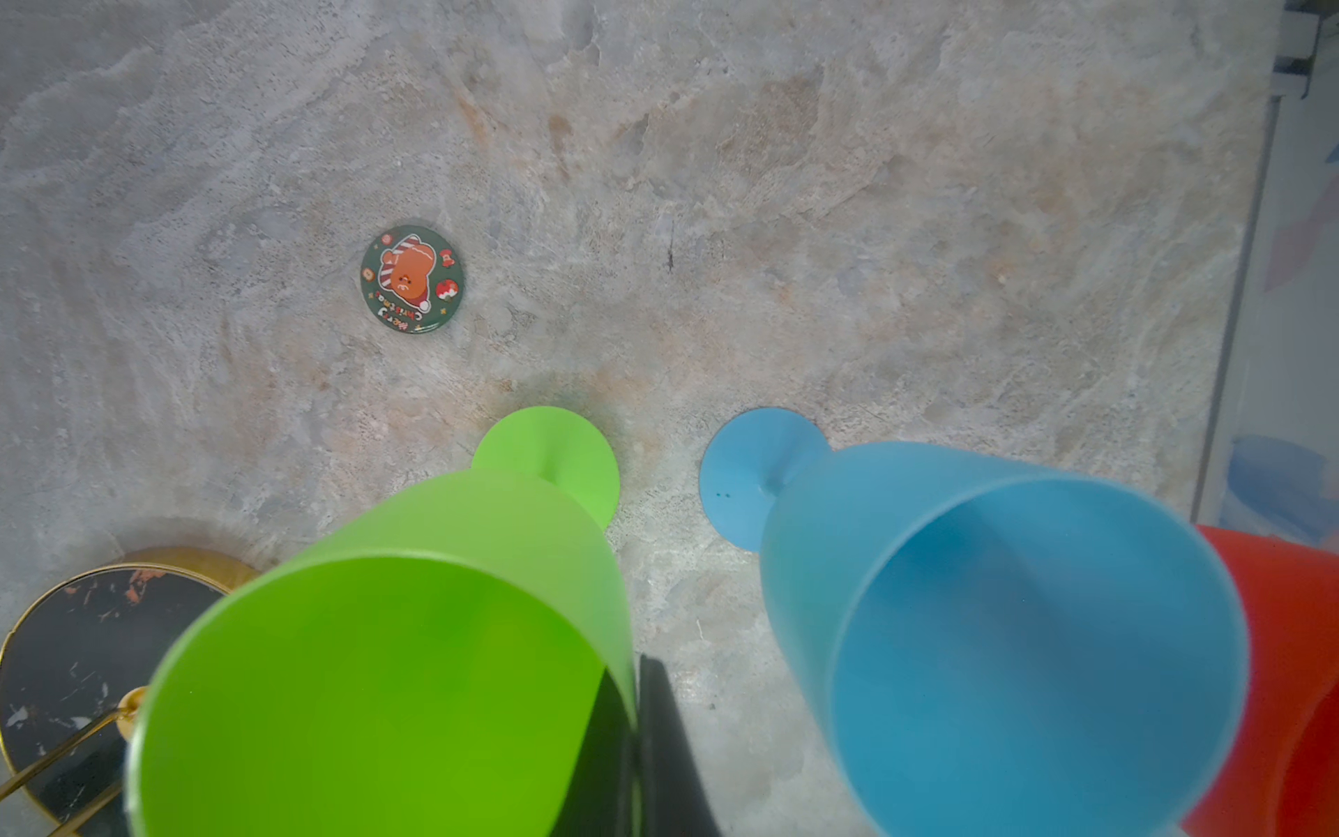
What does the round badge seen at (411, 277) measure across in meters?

0.049 metres.

